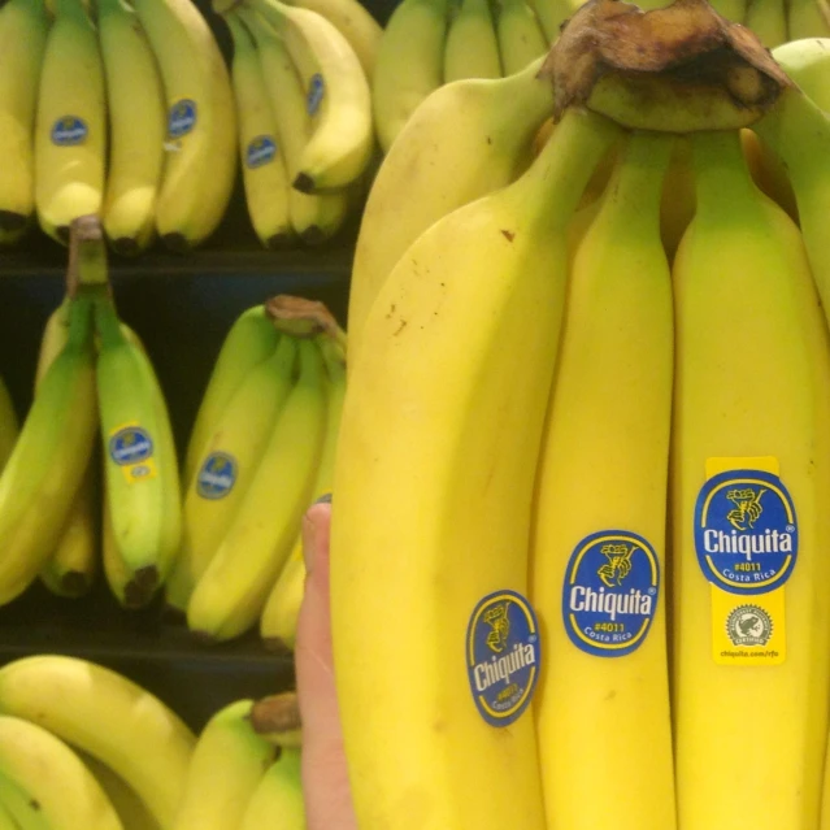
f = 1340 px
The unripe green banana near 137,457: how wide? 39 millimeters
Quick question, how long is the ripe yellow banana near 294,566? 171 millimeters
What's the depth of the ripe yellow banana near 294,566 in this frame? 759 millimeters
